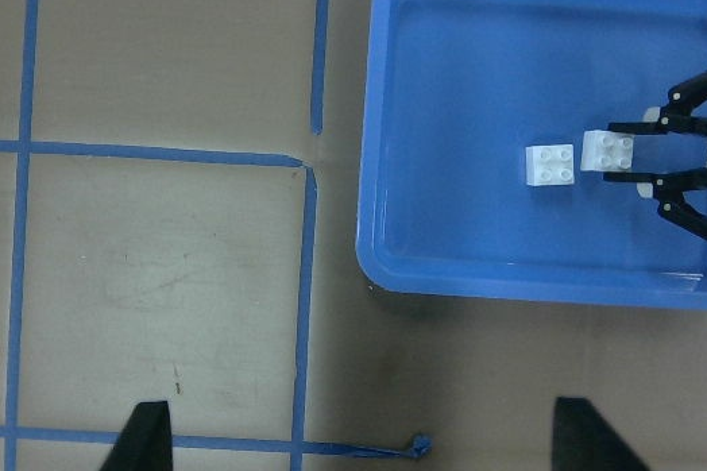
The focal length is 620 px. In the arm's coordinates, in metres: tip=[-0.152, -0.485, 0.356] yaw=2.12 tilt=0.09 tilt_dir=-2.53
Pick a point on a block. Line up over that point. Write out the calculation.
Block: pixel (548, 162)
Spot straight below the gripper: (334, 243)
Error right in the picture: about 0.171 m
Error up in the picture: about 0.067 m
Picture right, in the arm's axes = (cos(yaw), sin(yaw)) = (cos(2.12), sin(2.12)) = (-0.522, 0.853)
Picture up, in the arm's axes = (-sin(yaw), cos(yaw)) = (-0.853, -0.522)
Move = error right * picture right + error up * picture up = 0.171 * (-0.522, 0.853) + 0.067 * (-0.853, -0.522) = (-0.146, 0.111) m
New position = tip + move = (-0.152, -0.485) + (-0.146, 0.111) = (-0.298, -0.374) m
Distance to move = sqrt((-0.146)^2 + 0.111^2) = 0.183 m
Lined up before the move (within 0.02 m)? 0.183 >= 0.02, so no
